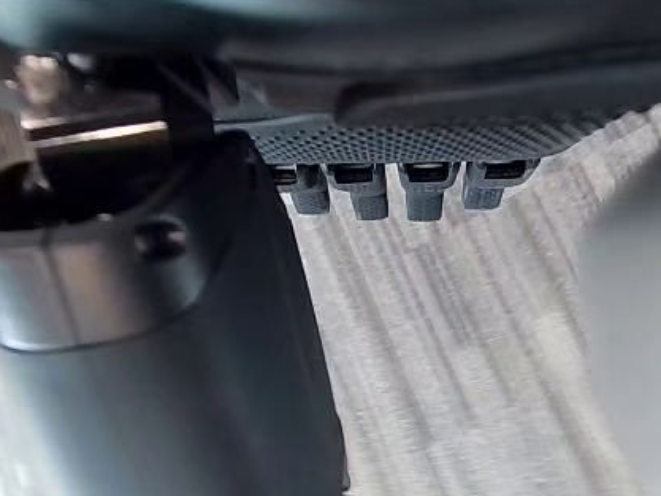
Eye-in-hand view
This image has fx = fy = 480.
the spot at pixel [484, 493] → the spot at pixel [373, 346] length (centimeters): 24.7
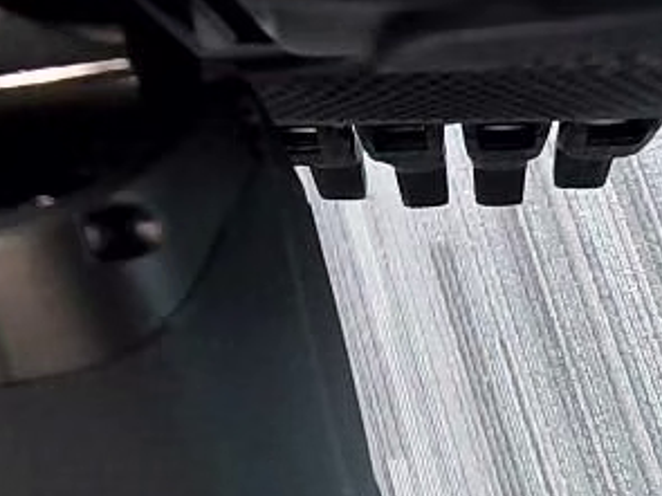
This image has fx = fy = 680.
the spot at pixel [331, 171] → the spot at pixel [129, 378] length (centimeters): 8.1
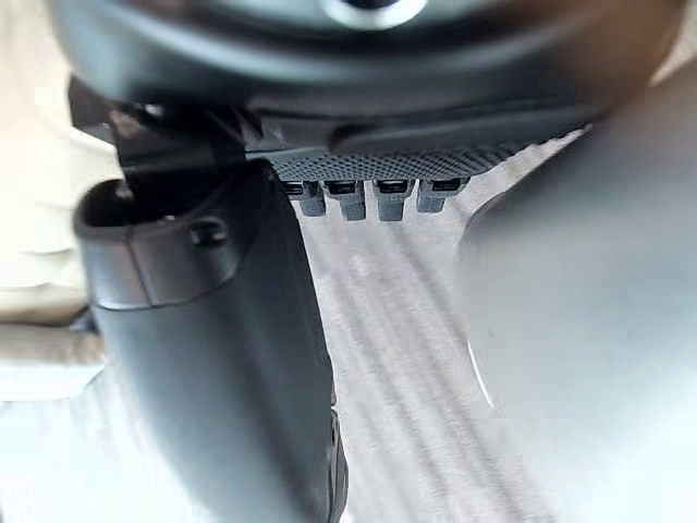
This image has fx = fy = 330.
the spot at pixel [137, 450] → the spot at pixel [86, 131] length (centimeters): 144.7
